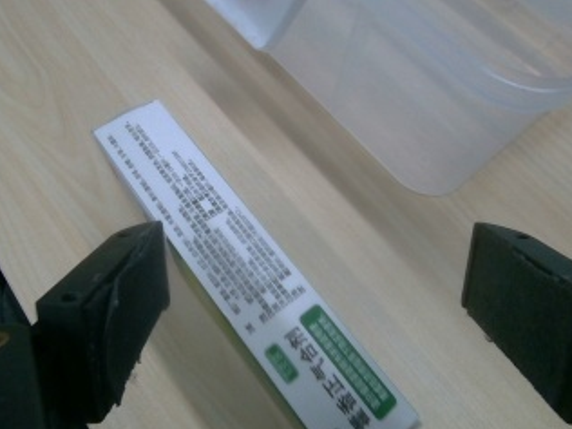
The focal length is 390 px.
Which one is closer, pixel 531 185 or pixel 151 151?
pixel 151 151

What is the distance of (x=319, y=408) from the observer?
4.24 inches

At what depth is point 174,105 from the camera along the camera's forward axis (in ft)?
0.851

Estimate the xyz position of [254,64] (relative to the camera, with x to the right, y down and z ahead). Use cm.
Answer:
(-2.3, -10.7, 28.0)

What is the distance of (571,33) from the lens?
33.3cm

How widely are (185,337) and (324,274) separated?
0.083m

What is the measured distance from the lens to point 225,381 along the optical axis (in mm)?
195

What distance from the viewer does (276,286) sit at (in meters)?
0.120

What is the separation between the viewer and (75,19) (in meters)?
0.280

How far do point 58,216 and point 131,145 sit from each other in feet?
0.369

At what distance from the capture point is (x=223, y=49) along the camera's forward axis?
28.3 centimetres

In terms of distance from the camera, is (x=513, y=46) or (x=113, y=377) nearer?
(x=113, y=377)

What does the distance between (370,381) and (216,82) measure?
0.732 feet

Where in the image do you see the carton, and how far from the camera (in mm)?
[241, 248], 124 mm

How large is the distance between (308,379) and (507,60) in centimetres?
31.4

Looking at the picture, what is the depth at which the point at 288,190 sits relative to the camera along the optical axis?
9.57 inches

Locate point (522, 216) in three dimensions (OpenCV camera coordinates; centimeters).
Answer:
(14.9, 0.1, 24.9)

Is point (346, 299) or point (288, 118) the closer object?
point (346, 299)
